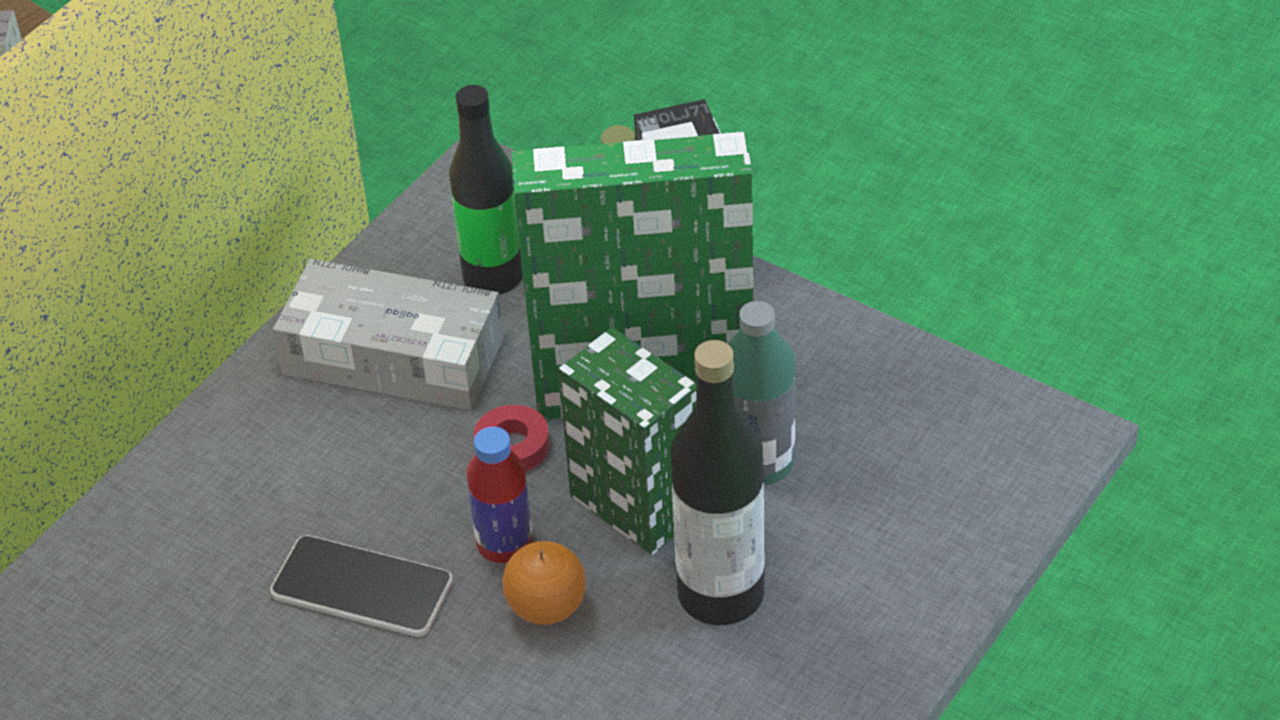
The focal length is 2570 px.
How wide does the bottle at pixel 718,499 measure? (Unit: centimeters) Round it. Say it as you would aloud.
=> seven centimetres
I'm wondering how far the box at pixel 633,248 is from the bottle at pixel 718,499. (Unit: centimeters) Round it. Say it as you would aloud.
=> twenty-six centimetres
